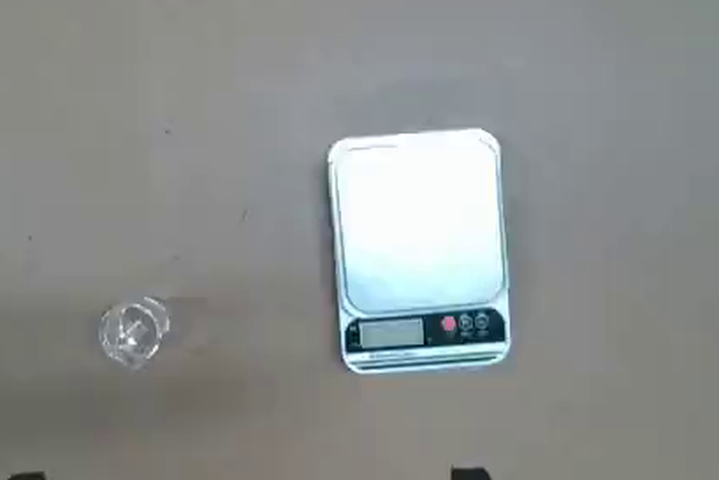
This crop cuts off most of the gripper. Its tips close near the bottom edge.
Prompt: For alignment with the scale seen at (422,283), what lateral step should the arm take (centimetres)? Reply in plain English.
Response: 11.6 centimetres to the right to line up with the scale seen at (422,283).

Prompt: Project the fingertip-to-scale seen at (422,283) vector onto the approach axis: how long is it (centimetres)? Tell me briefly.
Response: Roughly 41.8 centimetres ahead of the tips.

